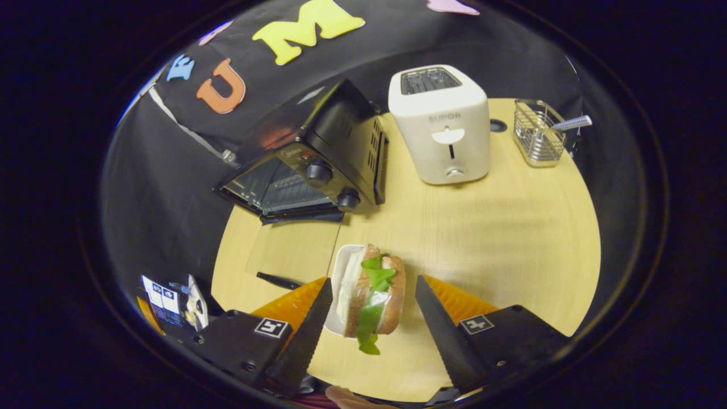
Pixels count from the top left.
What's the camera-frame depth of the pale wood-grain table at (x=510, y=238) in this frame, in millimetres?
About 204 millimetres from the camera.
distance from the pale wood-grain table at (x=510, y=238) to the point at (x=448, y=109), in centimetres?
Close to 22.0 centimetres.
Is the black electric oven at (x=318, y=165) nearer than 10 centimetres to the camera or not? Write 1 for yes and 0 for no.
0
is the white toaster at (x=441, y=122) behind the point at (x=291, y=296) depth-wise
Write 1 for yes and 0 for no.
1
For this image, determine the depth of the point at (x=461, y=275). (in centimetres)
Maybe 21.3 centimetres.
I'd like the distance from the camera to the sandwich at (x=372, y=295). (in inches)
I'd say 5.6 inches.
